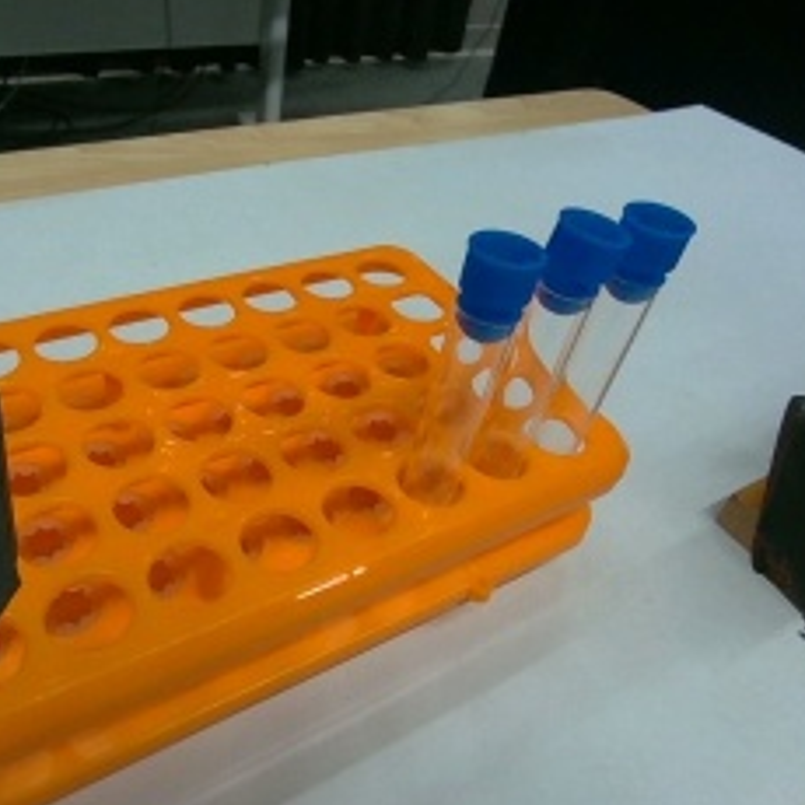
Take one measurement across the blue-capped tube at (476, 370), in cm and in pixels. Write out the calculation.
Actual size ≈ 1.3 cm
Endpoints: (442, 359), (498, 377)
Apparent size = √((498 − 442)² + (377 − 359)²) = 59 px
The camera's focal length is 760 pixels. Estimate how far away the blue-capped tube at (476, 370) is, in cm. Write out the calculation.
Depth = focal length × actual size / apparent size = 760 × 1.3 / 59 = 16.7 cm
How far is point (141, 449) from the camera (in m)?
0.200
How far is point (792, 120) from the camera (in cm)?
99.9
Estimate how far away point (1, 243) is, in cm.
34.4
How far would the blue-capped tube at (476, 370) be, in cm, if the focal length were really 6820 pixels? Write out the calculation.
Depth = focal length × actual size / apparent size = 6820 × 1.3 / 59 = 150.3 cm
